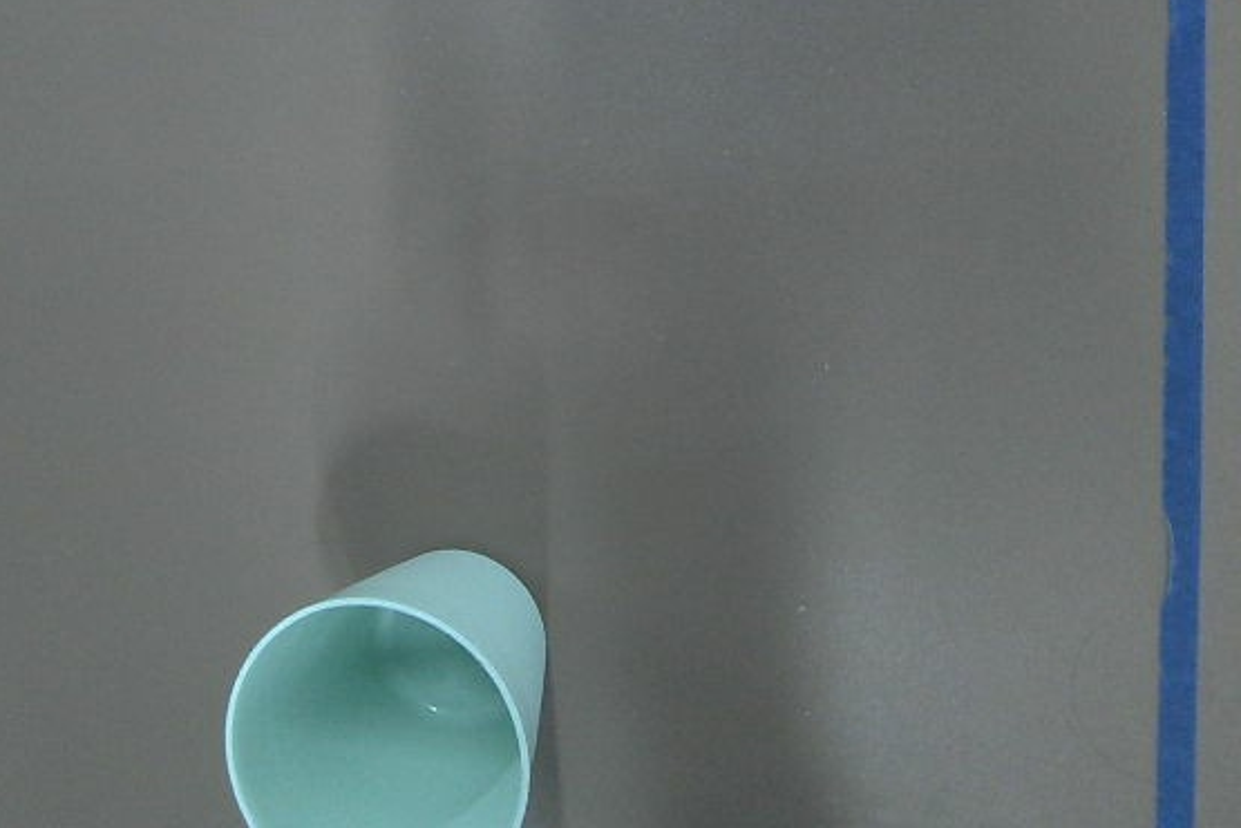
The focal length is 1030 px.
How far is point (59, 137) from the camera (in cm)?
35.6
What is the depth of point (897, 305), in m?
0.306
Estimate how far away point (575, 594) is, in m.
0.325
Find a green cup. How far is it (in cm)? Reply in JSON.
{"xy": [383, 710], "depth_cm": 32.2}
